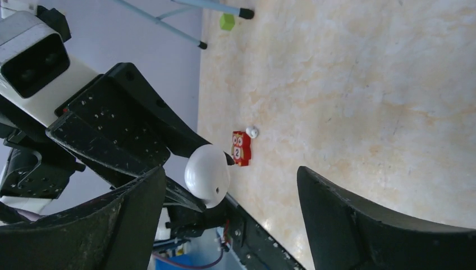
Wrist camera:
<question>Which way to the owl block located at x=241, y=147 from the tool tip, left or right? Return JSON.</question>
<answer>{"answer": "right"}</answer>
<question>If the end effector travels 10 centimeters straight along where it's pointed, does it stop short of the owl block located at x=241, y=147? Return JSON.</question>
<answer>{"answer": true}</answer>
